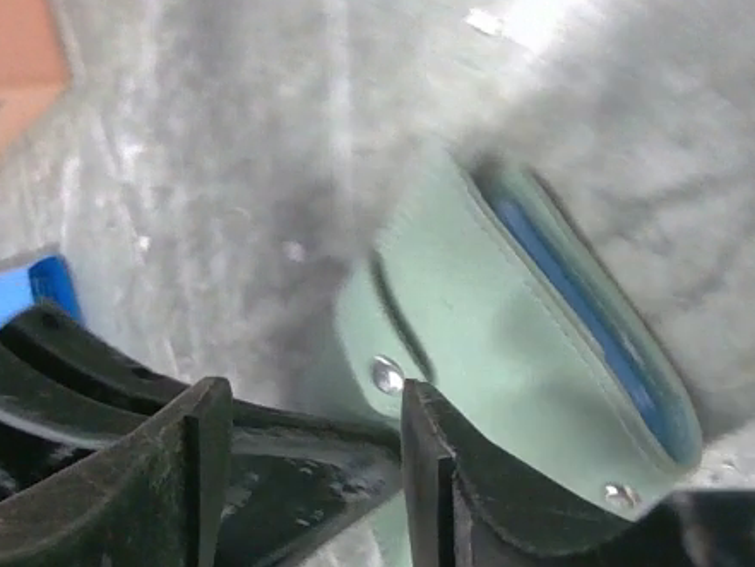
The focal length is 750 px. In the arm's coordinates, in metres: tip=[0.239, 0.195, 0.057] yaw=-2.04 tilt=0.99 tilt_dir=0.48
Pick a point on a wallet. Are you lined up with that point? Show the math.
Wallet: at (483, 310)
Going straight down, the gripper lands at: (490, 334)
Offset right in the image ≈ -0.002 m
Offset up in the image ≈ 0.006 m
Image right, in the arm's axes = (cos(yaw), sin(yaw)) = (cos(-2.04), sin(-2.04)) = (-0.452, -0.892)
Image up, in the arm's axes = (-sin(yaw), cos(yaw)) = (0.892, -0.452)
Move = offset right × image right + offset up × image up = -0.002 × (-0.452, -0.892) + 0.006 × (0.892, -0.452) = (0.006, -0.001) m
Target = tip + move = (0.239, 0.195) + (0.006, -0.001) = (0.245, 0.194) m
Length of the move = √(0.006² + (-0.001)²) = 0.006 m
Lined up (within 0.02 m)? 0.006 < 0.02, so yes
